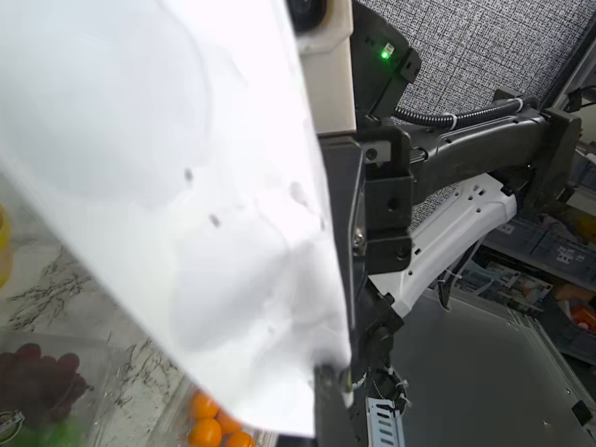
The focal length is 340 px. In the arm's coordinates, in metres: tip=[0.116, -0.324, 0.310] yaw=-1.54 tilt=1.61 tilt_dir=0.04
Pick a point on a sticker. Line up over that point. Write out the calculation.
Sticker: at (2, 427)
Where the gripper would land: (308, 383)
Gap right in the picture ≈ -0.151 m
Gap up in the picture ≈ 0.092 m, after correcting for the viewing angle (in raw pixels, the point is below the landing spot)
Picture right, in the arm's axes = (cos(yaw), sin(yaw)) = (cos(-1.54), sin(-1.54)) = (0.031, -1.000)
Picture up, in the arm's axes = (-sin(yaw), cos(yaw)) = (1.000, 0.031)
Move = gap right × picture right + gap up × picture up = -0.151 × (0.031, -1.000) + 0.092 × (1.000, 0.031) = (0.087, 0.154) m
New position = tip + move = (0.116, -0.324) + (0.087, 0.154) = (0.203, -0.170) m
Length of the move = √(0.087² + 0.154²) = 0.177 m
Lined up already (within 0.02 m)? 0.177 ≥ 0.02, so no
